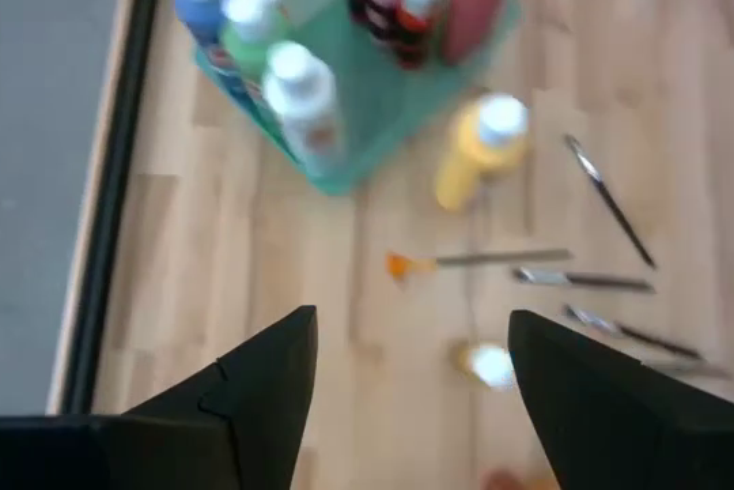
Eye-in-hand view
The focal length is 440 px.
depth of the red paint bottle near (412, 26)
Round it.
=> approx. 0.39 m
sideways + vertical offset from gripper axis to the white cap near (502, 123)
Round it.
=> 0.07 m to the right, 0.04 m up
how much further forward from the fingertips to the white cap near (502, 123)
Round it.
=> approx. 0.19 m
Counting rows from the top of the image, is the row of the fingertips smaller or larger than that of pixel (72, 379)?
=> smaller
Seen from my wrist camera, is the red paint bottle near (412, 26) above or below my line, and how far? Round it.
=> 0.11 m up
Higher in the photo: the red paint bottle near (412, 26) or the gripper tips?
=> the red paint bottle near (412, 26)
